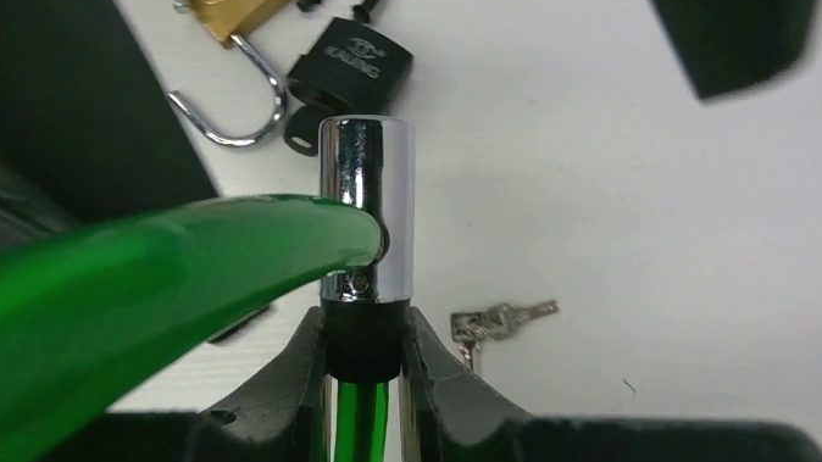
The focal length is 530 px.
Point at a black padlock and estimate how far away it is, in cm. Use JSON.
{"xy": [345, 78], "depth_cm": 27.6}
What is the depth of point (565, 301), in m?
0.28
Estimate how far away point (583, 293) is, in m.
0.28
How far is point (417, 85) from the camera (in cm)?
30.5
